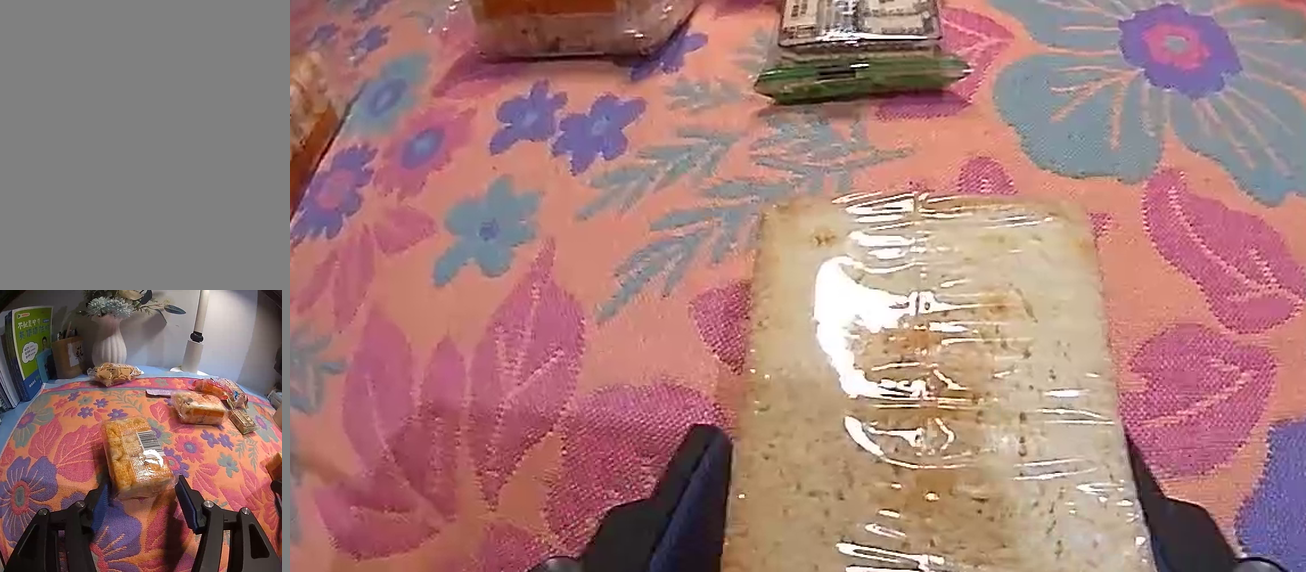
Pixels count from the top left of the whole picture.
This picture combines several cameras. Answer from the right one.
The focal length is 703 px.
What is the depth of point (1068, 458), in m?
0.09
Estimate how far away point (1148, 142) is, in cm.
17.4
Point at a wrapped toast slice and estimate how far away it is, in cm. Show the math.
Pixel: (941, 432)
Edges: (734, 438), (1126, 440)
Span in pixels = √((1126 - 734)² + (440 - 438)²) = 392 px
Actual span ≈ 5.3 cm
Depth = focal length · actual span / span in pixels = 703 · 5.3 / 392 = 9.5 cm
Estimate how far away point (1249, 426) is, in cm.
12.3
